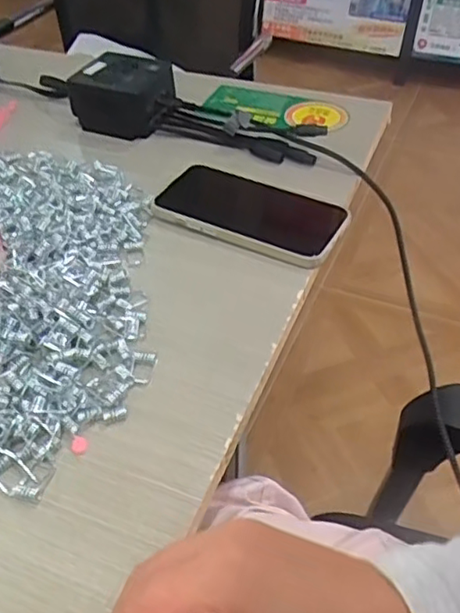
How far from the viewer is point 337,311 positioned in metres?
1.429

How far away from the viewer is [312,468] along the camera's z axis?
3.756 feet

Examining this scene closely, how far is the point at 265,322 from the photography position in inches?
15.83

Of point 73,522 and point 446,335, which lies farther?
point 446,335

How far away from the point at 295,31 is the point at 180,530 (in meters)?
2.518

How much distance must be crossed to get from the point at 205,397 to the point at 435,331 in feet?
3.704

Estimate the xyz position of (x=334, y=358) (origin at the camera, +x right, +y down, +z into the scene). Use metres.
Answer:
(0.227, 0.114, 1.317)

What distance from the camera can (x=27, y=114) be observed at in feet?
2.028

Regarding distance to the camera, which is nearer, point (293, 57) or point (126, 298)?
point (126, 298)

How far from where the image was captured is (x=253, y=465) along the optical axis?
3.732ft

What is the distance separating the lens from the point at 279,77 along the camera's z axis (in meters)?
2.342

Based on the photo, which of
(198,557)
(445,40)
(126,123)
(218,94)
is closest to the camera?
(198,557)

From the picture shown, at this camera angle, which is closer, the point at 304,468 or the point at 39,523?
the point at 39,523

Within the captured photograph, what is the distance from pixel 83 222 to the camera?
18.33 inches

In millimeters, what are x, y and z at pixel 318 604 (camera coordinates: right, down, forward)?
(33, 111, 222)

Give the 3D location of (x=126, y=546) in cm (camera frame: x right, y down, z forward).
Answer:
(-5.1, 11.8, 29.4)

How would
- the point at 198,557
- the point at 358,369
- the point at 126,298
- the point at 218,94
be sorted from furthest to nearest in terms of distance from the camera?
the point at 358,369
the point at 218,94
the point at 126,298
the point at 198,557

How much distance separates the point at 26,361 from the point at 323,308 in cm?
111.6

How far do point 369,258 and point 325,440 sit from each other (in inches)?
18.27

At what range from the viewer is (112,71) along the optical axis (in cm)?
57.9

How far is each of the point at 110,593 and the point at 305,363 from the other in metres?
1.053

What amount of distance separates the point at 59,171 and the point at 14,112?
13.2cm

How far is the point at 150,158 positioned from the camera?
574 millimetres
